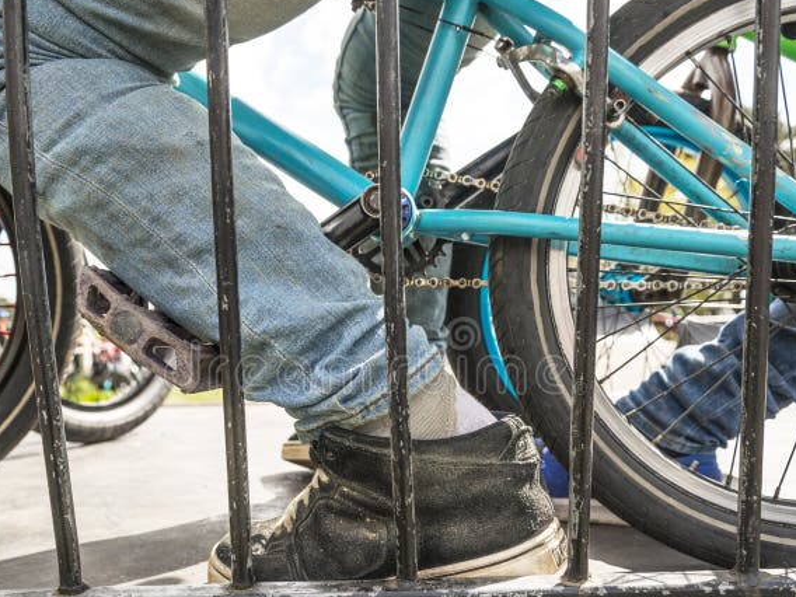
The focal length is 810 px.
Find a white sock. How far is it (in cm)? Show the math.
Pixel: (437, 412)
Edge pixels: (356, 428), (482, 404)
Apparent size = sqrt((482 - 356)^2 + (428 - 404)^2) = 128 px
True size: about 8.9 cm
Depth = focal length * true size / apparent size = 810 * 8.9 / 128 = 56.3 cm
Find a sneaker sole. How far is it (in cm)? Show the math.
Pixel: (488, 565)
Edge pixels: (208, 576), (564, 554)
Apparent size = sqrt((564 - 208)^2 + (576 - 554)^2) = 357 px
True size: about 24.5 cm
Depth = focal length * true size / apparent size = 810 * 24.5 / 357 = 55.6 cm
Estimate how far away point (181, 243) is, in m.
0.530
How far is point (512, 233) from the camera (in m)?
0.684
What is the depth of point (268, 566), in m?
0.577
